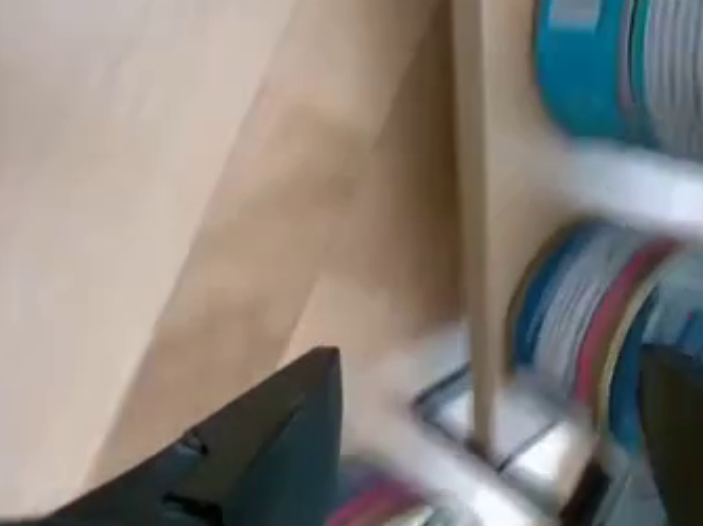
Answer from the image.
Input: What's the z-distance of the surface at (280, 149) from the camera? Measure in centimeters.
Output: 21.1 centimeters
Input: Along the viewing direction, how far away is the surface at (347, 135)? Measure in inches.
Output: 8.8 inches
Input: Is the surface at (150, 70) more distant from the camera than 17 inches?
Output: no
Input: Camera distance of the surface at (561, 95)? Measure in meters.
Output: 0.193 meters
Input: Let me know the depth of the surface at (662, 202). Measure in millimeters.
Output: 271 millimeters
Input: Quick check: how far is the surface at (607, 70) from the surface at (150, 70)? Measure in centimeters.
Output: 12.0 centimeters
